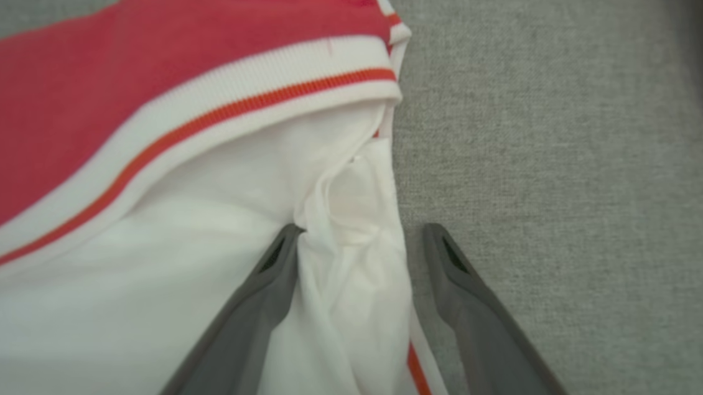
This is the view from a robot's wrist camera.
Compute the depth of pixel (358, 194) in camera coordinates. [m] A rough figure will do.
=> I'd say 0.10 m.
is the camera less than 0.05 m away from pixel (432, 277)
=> no
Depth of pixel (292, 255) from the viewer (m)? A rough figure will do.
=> I'd say 0.09 m.
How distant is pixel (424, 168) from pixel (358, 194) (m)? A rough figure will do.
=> Estimated: 0.02 m.
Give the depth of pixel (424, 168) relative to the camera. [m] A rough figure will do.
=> Depth: 0.10 m.
